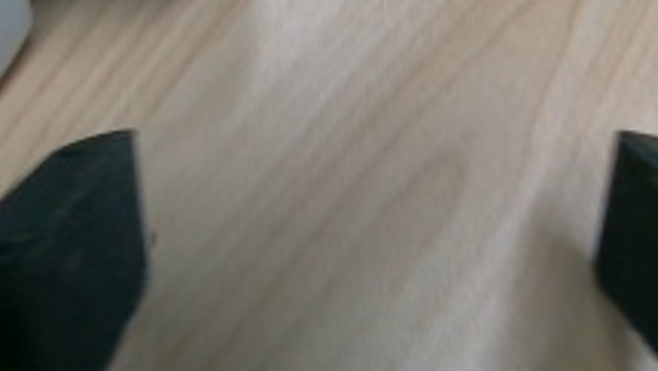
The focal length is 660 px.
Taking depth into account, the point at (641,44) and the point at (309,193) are 0.069 meters apart.
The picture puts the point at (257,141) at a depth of 0.114 meters.
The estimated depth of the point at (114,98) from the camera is 0.117 meters.
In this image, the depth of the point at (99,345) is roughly 0.078 meters.
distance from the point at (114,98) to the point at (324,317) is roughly 0.054 meters
